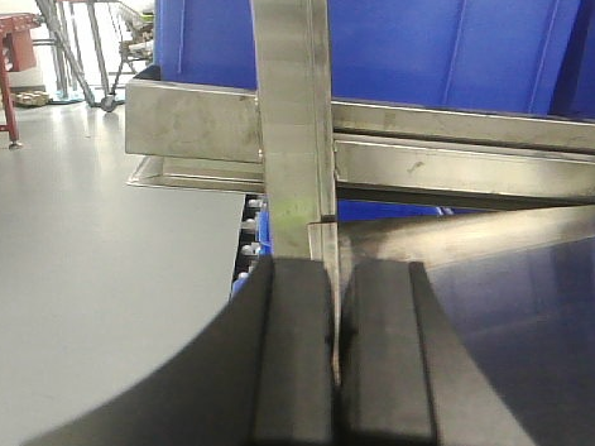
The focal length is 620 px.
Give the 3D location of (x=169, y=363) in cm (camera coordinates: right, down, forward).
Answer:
(-1.7, 1.9, 8.6)

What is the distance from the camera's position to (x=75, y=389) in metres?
1.372

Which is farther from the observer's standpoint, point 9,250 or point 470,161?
point 9,250

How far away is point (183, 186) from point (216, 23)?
0.543ft

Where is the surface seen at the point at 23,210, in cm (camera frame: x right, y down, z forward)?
(-105.3, -5.3, 245.5)

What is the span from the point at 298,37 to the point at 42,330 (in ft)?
4.429

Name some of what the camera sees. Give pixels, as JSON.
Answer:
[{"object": "mirror-like steel table", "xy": [588, 306]}]

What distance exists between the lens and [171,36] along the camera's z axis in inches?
24.39

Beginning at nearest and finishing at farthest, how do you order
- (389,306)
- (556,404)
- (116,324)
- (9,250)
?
1. (389,306)
2. (556,404)
3. (116,324)
4. (9,250)

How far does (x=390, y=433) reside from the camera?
0.074m

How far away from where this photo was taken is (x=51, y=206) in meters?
2.474

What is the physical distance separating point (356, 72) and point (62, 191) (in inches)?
88.81

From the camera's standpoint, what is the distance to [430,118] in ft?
1.874

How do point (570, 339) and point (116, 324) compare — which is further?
point (116, 324)

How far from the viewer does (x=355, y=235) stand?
51.5 cm

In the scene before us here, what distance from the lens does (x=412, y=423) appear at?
75 mm

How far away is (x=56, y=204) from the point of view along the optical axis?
2505 mm

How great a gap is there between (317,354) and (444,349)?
1.8cm
